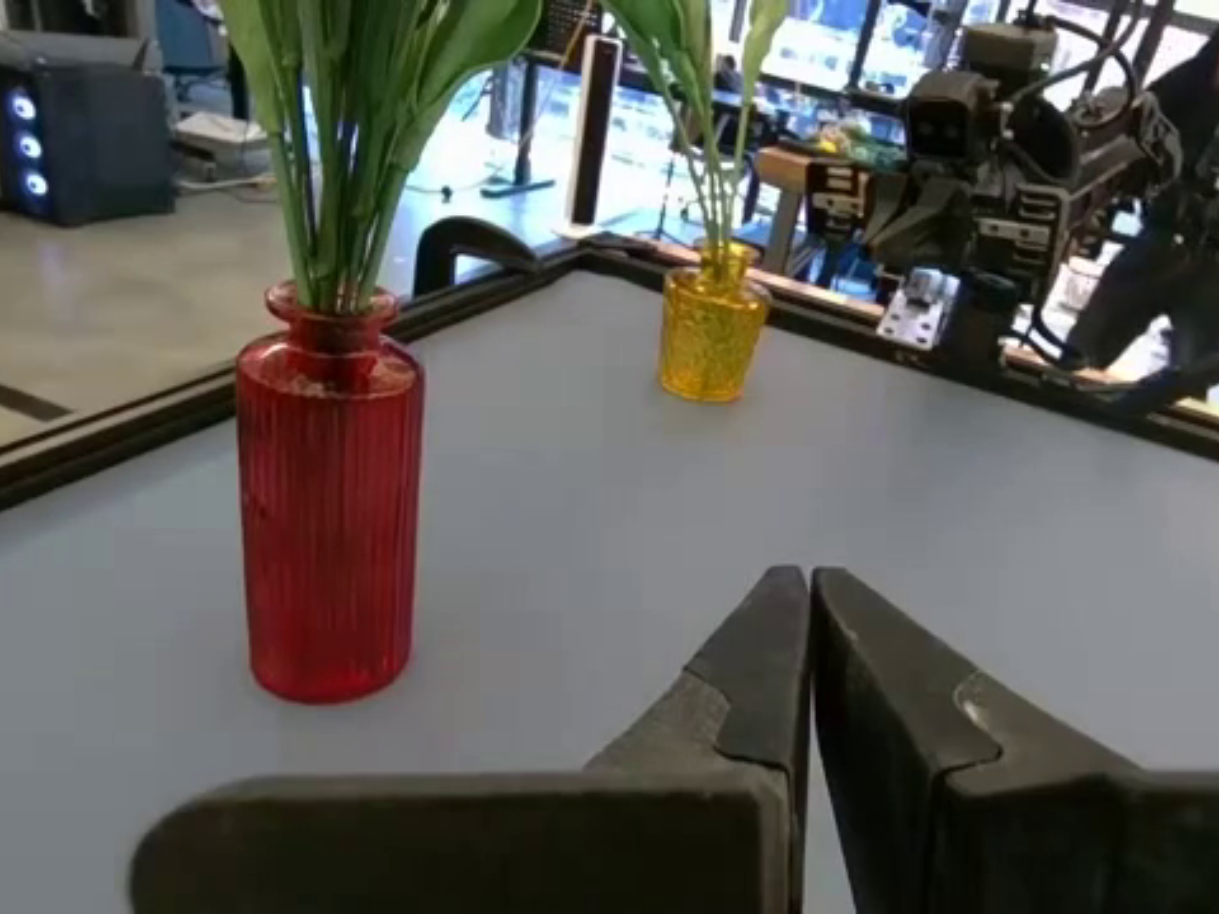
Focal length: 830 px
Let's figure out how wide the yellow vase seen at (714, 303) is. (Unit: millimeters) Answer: roughly 64mm
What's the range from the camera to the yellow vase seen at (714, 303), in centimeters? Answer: Depth: 53cm.
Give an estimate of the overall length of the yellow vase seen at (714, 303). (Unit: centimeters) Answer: Looks like 10cm.
